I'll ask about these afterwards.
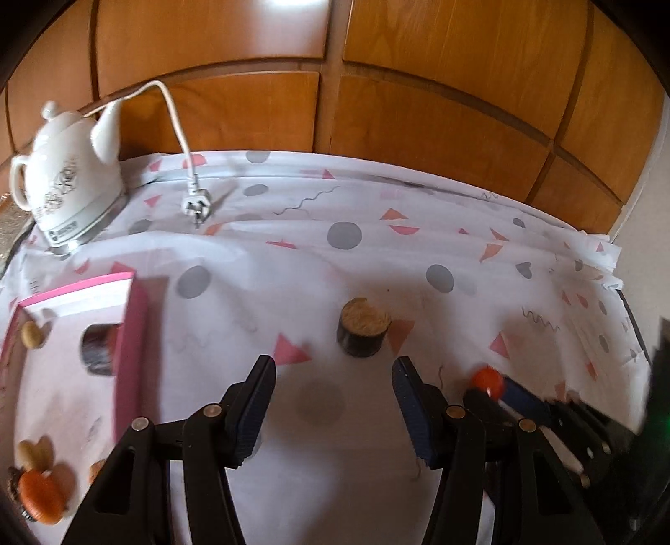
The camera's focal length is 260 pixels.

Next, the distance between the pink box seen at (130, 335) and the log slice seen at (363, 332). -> Roughly 5.9 inches.
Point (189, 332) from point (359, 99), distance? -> Roughly 12.6 inches.
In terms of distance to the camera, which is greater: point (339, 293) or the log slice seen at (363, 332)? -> Point (339, 293).
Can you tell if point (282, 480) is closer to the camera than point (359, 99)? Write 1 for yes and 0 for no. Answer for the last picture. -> 1
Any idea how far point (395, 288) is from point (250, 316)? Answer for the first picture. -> Roughly 4.7 inches.
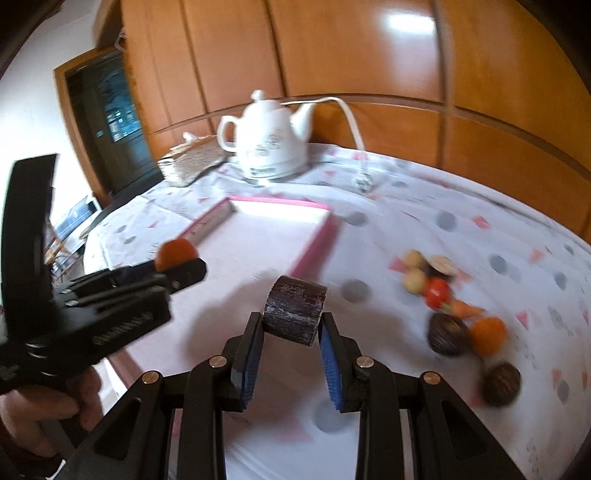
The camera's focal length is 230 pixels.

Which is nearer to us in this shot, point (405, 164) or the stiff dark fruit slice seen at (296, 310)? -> The stiff dark fruit slice seen at (296, 310).
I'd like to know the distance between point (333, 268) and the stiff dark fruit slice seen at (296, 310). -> Roughly 5.5 inches.
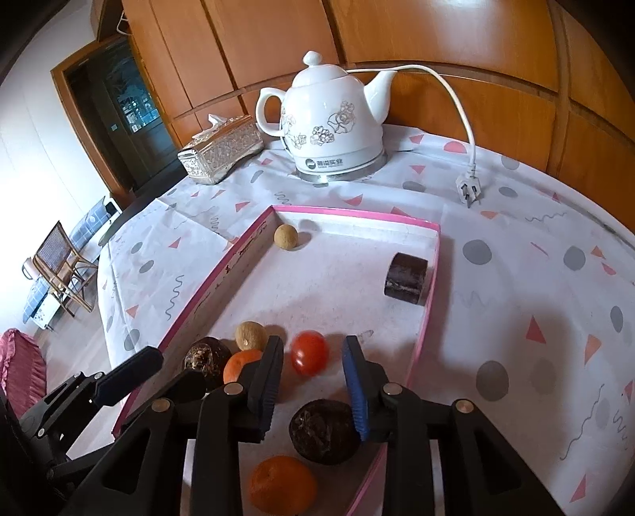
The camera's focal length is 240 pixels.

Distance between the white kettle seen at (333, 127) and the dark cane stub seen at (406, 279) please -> Roughly 8.8 inches.
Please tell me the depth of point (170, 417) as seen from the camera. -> Roughly 2.3 inches.
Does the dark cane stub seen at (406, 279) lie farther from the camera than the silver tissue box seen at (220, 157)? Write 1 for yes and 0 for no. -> 0
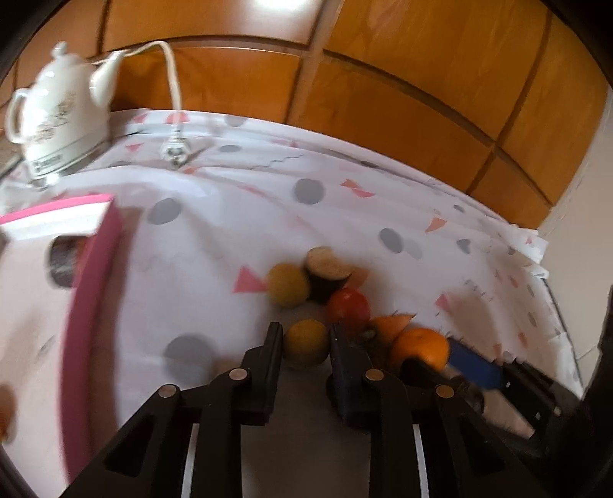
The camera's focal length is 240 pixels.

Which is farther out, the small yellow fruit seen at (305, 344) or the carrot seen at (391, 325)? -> The carrot.
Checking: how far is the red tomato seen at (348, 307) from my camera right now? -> Roughly 5.5 inches.
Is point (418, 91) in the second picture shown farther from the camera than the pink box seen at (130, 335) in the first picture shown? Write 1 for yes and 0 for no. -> 1
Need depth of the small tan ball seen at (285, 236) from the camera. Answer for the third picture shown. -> Roughly 9.4 inches.
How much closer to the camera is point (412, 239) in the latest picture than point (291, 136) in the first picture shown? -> 2.0 inches.
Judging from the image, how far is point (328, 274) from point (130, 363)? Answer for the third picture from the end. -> Roughly 9.5 inches.
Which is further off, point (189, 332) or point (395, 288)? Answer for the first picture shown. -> Point (395, 288).
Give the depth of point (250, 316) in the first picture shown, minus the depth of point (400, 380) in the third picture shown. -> 1.1 inches.
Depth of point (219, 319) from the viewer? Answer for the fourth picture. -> Roughly 5.0 inches.
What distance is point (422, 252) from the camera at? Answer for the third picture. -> Roughly 7.9 inches.
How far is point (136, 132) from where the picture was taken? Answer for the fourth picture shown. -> Roughly 9.6 inches.
